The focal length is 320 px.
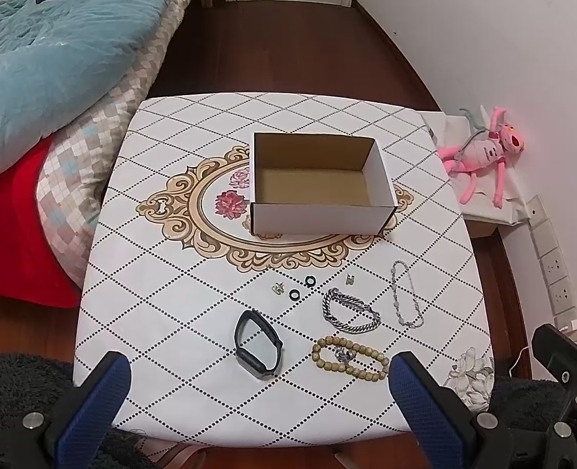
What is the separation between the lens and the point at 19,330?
0.676 metres

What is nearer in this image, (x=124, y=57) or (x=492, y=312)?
(x=124, y=57)

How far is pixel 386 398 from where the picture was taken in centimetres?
32.4

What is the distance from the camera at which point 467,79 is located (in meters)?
0.966

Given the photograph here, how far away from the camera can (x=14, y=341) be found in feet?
2.143

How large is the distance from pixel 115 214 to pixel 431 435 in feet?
1.470

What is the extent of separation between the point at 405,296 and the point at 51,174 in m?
0.556

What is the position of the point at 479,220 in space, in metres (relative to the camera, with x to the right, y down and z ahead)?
(0.564, -0.052, 0.803)

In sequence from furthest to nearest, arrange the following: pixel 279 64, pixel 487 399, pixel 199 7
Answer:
1. pixel 199 7
2. pixel 279 64
3. pixel 487 399

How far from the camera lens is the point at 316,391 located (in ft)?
1.056

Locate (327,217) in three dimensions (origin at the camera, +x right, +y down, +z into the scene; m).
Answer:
(0.048, -0.021, 0.384)

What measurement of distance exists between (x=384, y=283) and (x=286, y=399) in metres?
0.191

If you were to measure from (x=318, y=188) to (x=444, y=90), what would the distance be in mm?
1098

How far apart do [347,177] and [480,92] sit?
880 millimetres

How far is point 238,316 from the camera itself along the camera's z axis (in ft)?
1.165

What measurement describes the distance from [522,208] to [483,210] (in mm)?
152

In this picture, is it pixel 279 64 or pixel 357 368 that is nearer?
pixel 357 368

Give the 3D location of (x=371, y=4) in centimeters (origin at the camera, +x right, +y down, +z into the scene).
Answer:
(60.0, -157.5, 166.8)

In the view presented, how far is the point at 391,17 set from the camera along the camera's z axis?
57.64 inches

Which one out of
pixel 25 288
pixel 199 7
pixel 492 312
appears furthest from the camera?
pixel 199 7

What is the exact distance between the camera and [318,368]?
0.335 metres

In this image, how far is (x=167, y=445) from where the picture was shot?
11.71 inches

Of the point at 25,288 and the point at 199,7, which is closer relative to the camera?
the point at 25,288
